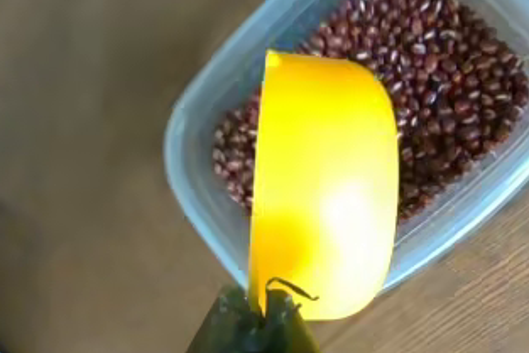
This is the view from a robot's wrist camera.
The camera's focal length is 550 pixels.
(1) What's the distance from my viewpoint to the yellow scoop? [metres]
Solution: The camera's distance to the yellow scoop comes out to 0.105 m.
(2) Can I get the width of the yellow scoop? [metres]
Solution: Edge to edge, the yellow scoop spans 0.030 m.
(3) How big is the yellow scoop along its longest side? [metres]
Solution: From one end to the other, the yellow scoop is roughly 0.056 m.
